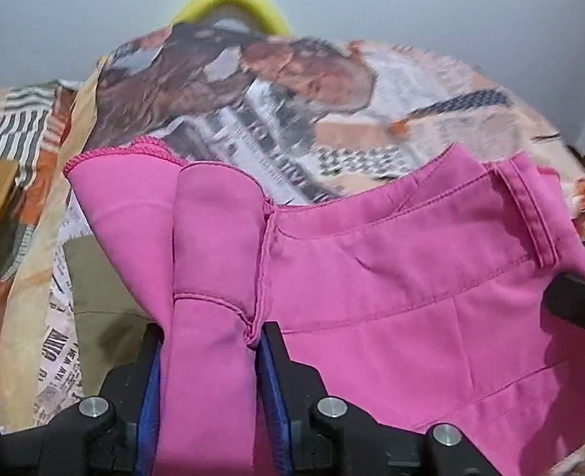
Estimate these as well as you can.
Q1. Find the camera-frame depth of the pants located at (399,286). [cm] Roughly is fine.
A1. 16

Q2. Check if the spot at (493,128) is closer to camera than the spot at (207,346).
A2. no

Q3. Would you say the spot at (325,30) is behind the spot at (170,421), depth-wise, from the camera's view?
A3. yes

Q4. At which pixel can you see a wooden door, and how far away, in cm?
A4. no wooden door in view

